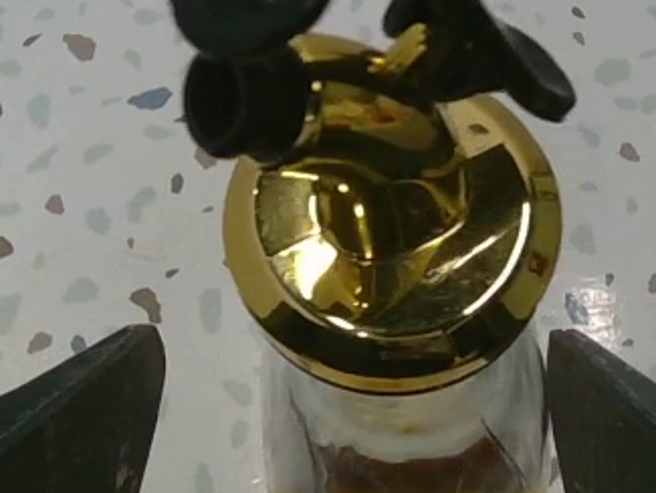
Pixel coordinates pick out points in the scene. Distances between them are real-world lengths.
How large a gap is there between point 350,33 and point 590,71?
12.5cm

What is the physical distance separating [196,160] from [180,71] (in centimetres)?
5.3

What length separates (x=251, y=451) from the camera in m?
0.331

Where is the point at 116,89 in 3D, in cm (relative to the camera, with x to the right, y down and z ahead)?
(-10.7, -8.0, 40.7)

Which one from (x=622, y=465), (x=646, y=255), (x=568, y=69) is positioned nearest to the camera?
(x=622, y=465)

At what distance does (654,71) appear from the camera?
0.384 meters

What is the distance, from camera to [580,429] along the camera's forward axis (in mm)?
122

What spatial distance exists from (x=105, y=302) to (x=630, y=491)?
29.8 centimetres

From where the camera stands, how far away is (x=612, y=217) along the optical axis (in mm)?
356

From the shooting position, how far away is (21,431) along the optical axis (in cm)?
9.8

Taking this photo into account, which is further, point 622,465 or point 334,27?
point 334,27

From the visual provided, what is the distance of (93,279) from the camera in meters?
0.367

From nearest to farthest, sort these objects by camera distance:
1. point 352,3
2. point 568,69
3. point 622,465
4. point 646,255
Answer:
point 622,465 → point 646,255 → point 568,69 → point 352,3

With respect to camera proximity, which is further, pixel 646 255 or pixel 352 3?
pixel 352 3

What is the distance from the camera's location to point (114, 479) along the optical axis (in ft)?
0.414

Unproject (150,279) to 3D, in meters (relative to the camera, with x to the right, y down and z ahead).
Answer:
(-0.079, 0.015, 0.364)

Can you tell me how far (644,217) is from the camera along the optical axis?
354mm

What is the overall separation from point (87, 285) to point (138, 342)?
0.240 meters

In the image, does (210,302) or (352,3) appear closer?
(210,302)

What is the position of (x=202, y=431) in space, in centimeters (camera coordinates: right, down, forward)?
(-5.1, 7.7, 33.6)

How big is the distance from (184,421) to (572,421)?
23.6cm

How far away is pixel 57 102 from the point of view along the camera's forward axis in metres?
0.407

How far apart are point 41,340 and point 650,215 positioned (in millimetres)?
281
